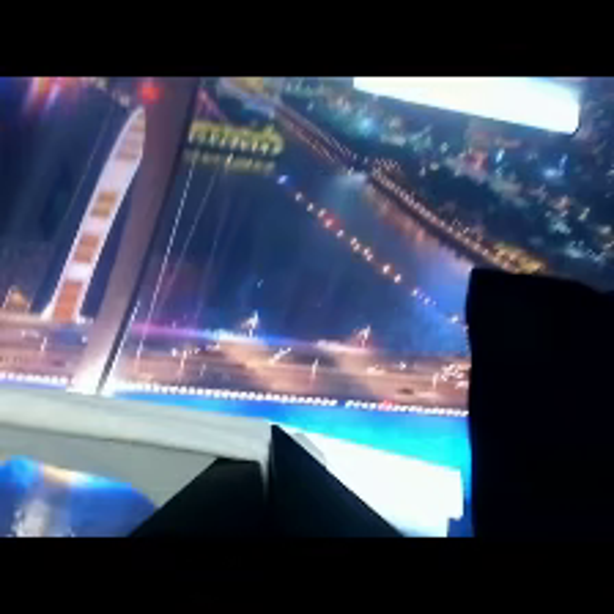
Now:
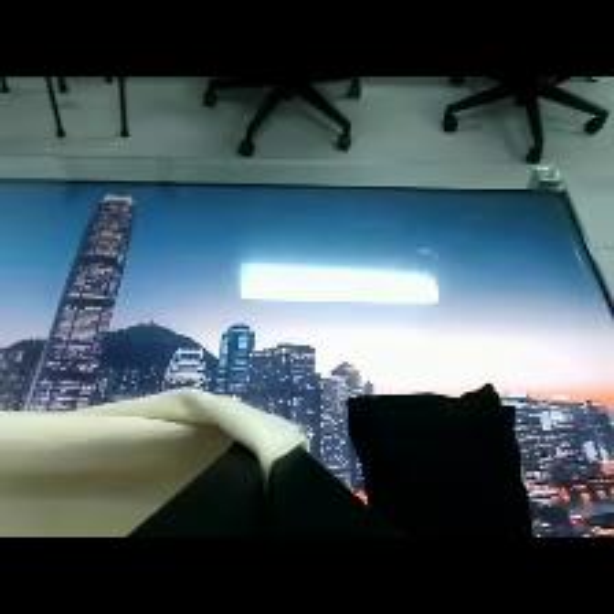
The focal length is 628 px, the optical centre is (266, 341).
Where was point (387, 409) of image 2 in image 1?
[519, 293]
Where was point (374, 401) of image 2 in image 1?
[504, 280]
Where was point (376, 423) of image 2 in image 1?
[501, 307]
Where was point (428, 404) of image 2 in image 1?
[572, 295]
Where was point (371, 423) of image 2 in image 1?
[495, 306]
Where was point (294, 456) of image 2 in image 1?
on the gripper
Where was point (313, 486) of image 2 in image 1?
on the gripper
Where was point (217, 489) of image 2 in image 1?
on the gripper
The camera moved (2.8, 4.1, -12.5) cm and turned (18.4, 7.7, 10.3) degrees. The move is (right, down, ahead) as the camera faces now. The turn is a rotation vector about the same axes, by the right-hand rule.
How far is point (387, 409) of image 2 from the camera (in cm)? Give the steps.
Match in image 1: (519, 293)
Lens distortion: small
Corrected for the turn = (519, 293) rotated by (-18.4, -7.7, -10.3) degrees = (434, 458)
Parallax in y = 458 - 409 = 49 px
Pixels from centre = 458 - 341 = 117 px
Depth = (focal length * move down - pixels from centre * move ahead) / parallax = (628 * 4.1 - 117 * (-12.5)) / 49 = (2574.8 - (-1462.5)) / 49 = 4037.3 / 49 = 82.4 cm
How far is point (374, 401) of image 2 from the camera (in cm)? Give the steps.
Match in image 1: (504, 280)
Lens distortion: small
Corrected for the turn = (504, 280) rotated by (-18.4, -7.7, -10.3) degrees = (417, 448)
Parallax in y = 448 - 401 = 47 px
Pixels from centre = 448 - 341 = 107 px
Depth = (focal length * move down - pixels from centre * move ahead) / parallax = (628 * 4.1 - 107 * (-12.5)) / 47 = (2574.8 - (-1337.5)) / 47 = 3912.3 / 47 = 83.2 cm
